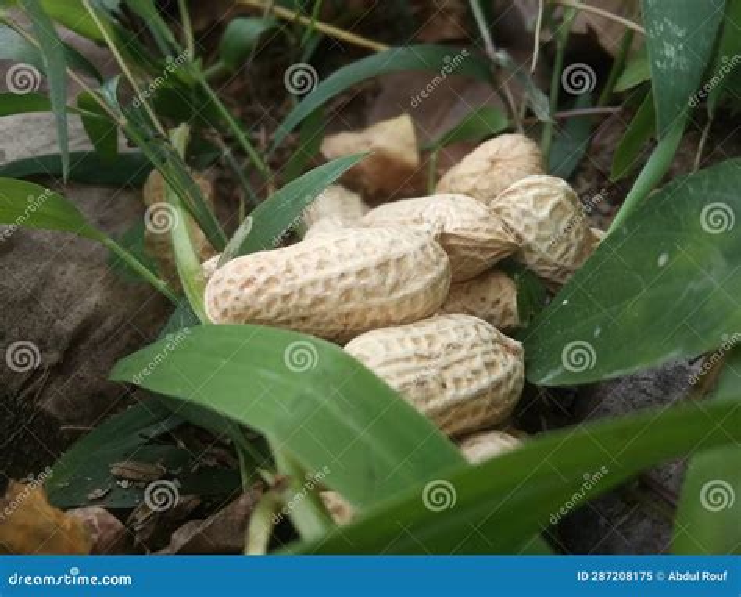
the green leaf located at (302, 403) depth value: 246mm
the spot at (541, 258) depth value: 300mm
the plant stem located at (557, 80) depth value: 341mm
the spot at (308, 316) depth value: 270mm
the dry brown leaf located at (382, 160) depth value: 352mm
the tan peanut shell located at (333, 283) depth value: 269mm
